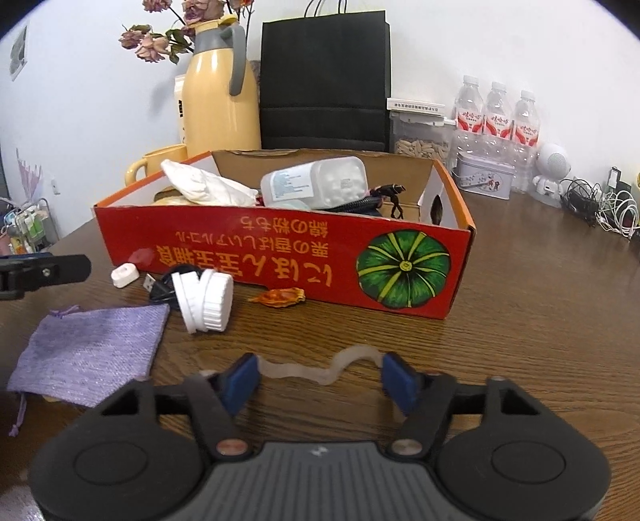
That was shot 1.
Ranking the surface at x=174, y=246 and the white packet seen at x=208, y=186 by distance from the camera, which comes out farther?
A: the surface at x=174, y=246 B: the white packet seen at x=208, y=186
B
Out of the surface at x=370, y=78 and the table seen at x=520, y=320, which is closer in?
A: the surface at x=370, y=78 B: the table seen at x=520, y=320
B
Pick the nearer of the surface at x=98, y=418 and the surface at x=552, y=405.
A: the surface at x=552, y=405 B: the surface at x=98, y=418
B
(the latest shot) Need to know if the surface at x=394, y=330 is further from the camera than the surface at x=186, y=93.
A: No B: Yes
A
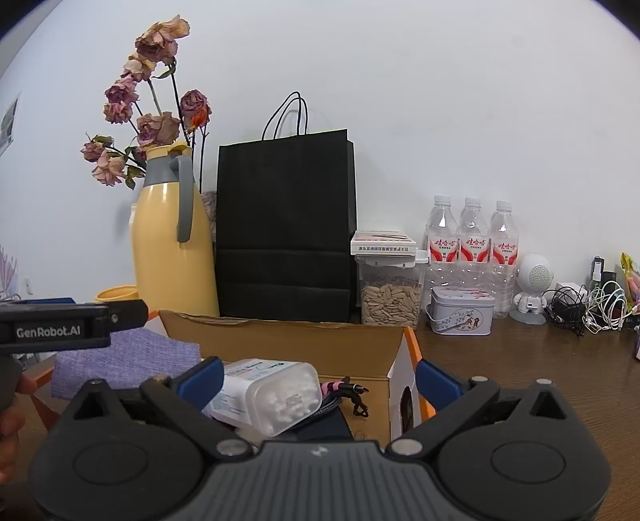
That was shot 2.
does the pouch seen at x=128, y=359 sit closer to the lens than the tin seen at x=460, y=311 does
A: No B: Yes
B
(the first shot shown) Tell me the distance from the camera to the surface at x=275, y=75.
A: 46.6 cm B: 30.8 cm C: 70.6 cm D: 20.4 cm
A
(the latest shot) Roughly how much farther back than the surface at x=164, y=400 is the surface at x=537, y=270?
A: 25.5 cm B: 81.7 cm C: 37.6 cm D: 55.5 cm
C
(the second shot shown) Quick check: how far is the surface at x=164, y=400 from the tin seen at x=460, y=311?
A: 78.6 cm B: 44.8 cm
B
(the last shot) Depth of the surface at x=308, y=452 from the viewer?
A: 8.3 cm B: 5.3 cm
B
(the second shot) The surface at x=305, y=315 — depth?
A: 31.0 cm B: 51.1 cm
B
